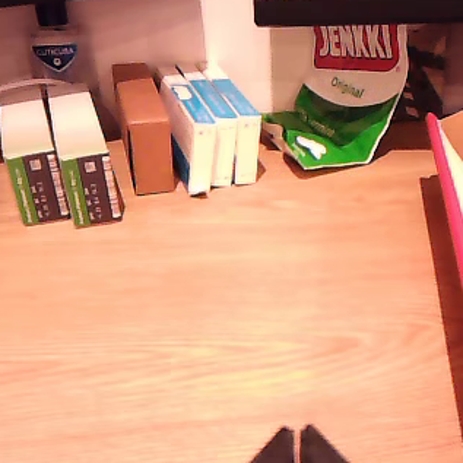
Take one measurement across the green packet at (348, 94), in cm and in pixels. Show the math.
Real size ~ 8.1 cm
Edges: (308, 75), (391, 115)
Apparent size = sqrt((391 - 308)**2 + (115 - 75)**2) = 92 px
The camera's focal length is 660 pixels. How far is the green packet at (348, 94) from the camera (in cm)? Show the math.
Distance from the camera = focal length * real size / apparent size = 660 * 8.1 / 92 = 58.1 cm
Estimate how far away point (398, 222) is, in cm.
44.7
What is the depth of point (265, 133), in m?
0.571
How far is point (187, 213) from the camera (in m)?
0.466
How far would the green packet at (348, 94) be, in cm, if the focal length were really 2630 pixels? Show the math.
Distance from the camera = focal length * real size / apparent size = 2630 * 8.1 / 92 = 231.6 cm
